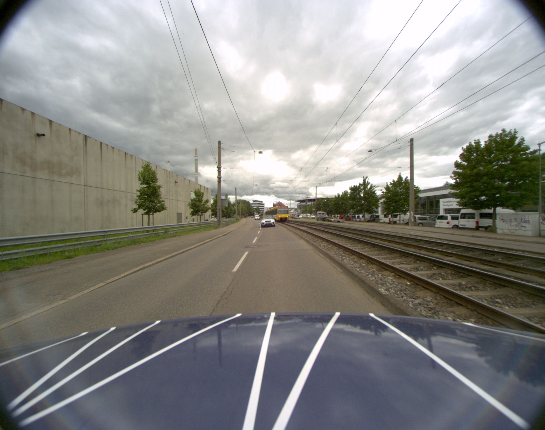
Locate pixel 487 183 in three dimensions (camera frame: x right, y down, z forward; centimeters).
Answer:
(1733, -276, 1553)

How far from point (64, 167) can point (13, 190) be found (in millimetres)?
3028

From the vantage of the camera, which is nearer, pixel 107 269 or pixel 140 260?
pixel 107 269

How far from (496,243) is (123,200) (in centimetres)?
2696

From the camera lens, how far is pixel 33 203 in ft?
35.0

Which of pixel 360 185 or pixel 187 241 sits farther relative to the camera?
pixel 360 185

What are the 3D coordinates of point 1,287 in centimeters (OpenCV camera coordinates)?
(-668, 172, 469)

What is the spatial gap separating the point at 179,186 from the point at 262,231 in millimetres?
15353

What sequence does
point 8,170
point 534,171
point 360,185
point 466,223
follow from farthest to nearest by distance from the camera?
point 360,185 > point 466,223 > point 534,171 > point 8,170

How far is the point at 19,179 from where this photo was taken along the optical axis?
10.1 m

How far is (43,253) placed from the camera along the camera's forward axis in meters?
7.24

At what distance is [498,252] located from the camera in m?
7.33

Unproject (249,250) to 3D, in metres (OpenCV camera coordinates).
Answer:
(-1.22, 1.68, 9.63)

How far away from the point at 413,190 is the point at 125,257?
28878 mm

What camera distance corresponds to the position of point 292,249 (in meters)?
8.84

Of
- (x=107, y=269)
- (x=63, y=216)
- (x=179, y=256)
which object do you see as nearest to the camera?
(x=107, y=269)

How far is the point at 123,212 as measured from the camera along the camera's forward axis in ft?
56.3

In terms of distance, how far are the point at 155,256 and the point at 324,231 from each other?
1264cm

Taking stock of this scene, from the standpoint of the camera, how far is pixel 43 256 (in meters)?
7.16

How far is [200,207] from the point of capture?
83.3ft

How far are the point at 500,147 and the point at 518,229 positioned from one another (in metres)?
7.77

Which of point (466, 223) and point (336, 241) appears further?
point (466, 223)

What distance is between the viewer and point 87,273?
5878 mm
